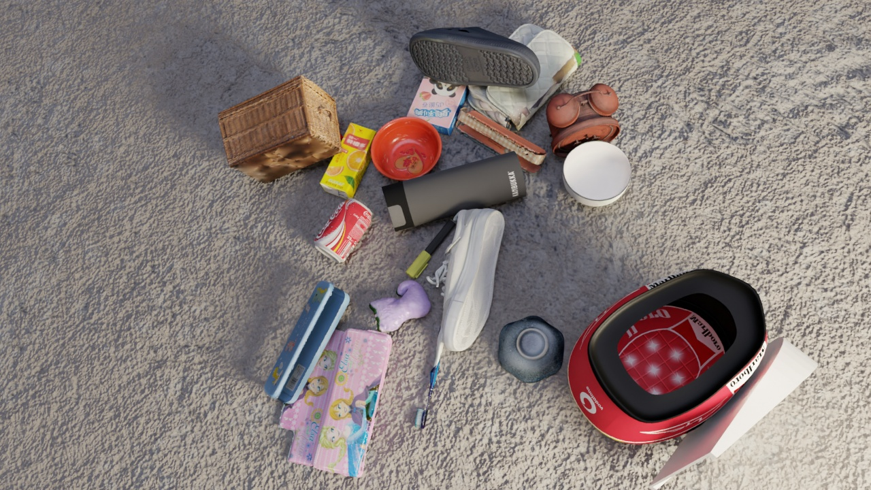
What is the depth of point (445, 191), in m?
1.048
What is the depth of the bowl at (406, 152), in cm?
114.7
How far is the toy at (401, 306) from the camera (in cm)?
105.4
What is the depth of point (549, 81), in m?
1.122
